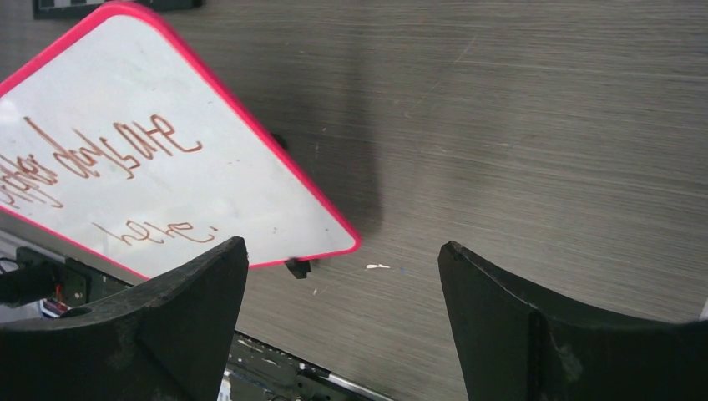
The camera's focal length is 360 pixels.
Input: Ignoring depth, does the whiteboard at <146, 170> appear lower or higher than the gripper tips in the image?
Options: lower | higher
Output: higher
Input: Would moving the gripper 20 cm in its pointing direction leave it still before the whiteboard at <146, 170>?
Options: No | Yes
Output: No
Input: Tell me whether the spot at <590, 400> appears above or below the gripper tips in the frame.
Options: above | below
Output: below
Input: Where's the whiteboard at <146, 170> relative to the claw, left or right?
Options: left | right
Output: left
